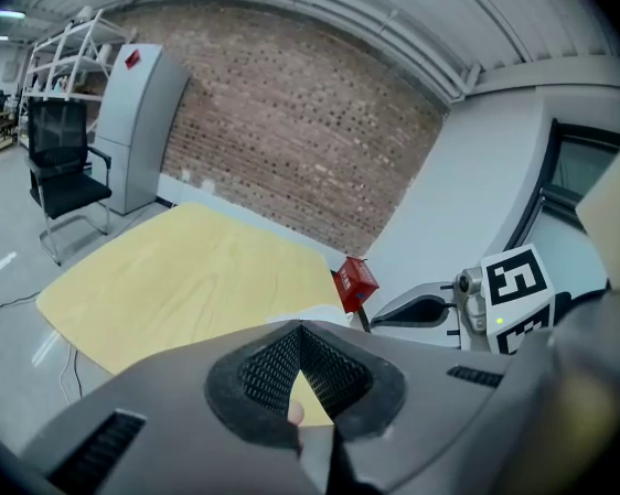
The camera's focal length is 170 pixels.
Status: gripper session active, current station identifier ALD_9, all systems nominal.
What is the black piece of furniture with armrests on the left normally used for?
It is normally used for sitting.
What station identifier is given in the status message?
ALD_9
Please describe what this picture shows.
The picture shows a wide-angle view past a grey gripper toward a pale yellow table, with a black chair, a tall grey cabinet-like appliance, a brick wall and a small red box in the room.
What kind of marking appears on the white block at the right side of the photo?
A black-and-white square fiducial marker
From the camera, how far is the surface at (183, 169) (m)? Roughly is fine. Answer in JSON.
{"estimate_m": 1.3}
